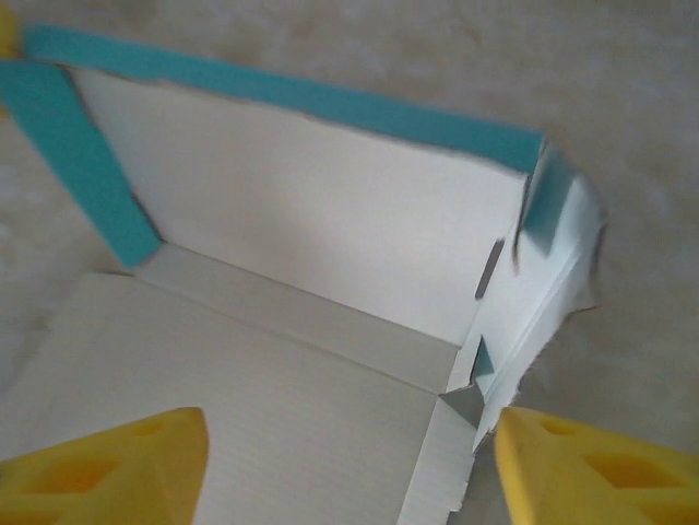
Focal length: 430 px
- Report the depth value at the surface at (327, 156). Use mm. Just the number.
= 152
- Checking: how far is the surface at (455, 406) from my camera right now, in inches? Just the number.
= 8.3
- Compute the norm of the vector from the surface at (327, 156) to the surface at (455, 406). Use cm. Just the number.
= 13.6
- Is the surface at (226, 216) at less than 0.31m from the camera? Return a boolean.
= true
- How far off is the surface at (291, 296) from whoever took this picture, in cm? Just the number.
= 24.4
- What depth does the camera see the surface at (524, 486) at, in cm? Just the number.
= 8.1
